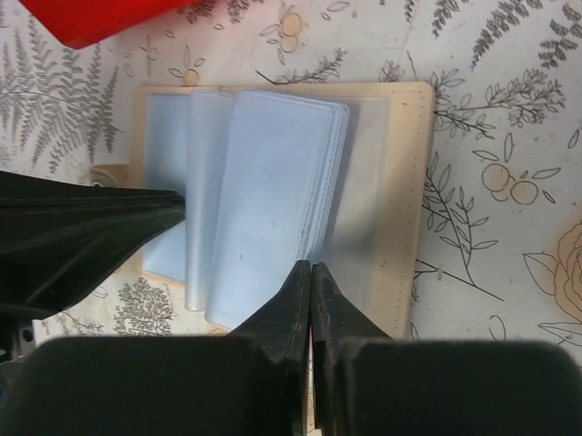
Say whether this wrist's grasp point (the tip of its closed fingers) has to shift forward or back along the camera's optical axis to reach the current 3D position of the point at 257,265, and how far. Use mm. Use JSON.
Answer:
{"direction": "forward", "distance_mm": 25}

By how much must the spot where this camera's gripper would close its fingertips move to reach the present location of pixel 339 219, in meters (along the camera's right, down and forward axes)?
(0.012, -0.019, 0.014)

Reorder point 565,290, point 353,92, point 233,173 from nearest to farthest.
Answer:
point 565,290 → point 353,92 → point 233,173

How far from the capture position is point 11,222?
15.3 cm

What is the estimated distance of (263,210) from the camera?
170 millimetres

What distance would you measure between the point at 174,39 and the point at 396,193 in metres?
0.142

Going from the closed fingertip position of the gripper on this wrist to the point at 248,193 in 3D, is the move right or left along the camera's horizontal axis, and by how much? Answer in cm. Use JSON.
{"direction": "left", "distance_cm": 2.6}

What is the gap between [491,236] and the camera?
0.443ft

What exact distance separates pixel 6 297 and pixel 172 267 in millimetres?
71

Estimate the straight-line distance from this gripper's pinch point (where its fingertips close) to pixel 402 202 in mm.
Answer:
43

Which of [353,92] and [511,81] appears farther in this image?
[353,92]

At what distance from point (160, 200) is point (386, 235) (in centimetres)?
10.8

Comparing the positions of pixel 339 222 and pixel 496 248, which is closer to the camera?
pixel 496 248

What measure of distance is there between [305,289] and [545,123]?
95mm

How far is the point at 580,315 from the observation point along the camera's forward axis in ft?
0.402

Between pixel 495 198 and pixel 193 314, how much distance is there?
16.0 cm

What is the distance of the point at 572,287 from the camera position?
0.404 feet

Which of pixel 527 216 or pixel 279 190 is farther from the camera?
pixel 279 190

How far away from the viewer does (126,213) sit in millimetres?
181

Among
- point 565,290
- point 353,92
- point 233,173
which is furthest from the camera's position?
point 233,173

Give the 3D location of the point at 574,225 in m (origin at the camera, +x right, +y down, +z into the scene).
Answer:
(0.092, 0.002, 0.122)

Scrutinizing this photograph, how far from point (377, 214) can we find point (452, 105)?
4.8 cm

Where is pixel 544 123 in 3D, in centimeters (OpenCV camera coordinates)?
(8.3, -3.1, 12.4)

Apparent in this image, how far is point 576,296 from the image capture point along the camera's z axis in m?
0.123

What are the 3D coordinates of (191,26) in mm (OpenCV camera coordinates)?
(-49, -95, 199)

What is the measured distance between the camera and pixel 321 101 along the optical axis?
154 mm

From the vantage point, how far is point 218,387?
3.1cm
